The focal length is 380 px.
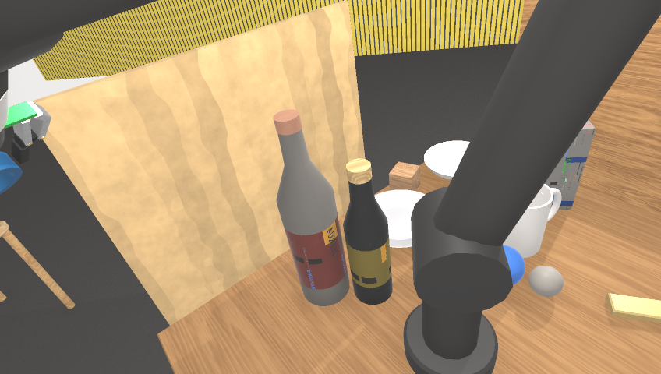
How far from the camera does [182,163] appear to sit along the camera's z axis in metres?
0.872

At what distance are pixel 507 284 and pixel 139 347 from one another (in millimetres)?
1426

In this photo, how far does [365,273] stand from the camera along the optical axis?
520 mm

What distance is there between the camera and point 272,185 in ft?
3.480

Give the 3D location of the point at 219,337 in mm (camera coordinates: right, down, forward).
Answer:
(-164, 222, 554)

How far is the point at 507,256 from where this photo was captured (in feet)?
1.717

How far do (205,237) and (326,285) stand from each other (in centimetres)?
55.3

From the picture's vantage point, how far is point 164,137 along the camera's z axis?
2.700ft

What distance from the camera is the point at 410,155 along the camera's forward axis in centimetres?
211.3

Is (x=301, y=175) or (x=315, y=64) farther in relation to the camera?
(x=315, y=64)

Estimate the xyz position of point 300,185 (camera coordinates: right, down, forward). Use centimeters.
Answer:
(-3.6, -0.1, 45.4)

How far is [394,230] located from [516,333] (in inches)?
9.84

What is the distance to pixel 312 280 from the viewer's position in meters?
0.537

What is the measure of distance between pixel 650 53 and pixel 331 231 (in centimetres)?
71.9

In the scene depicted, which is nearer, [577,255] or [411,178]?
[577,255]

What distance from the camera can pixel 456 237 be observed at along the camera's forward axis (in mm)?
333

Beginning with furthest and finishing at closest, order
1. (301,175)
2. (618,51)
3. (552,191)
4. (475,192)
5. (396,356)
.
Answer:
(552,191) → (396,356) → (301,175) → (475,192) → (618,51)

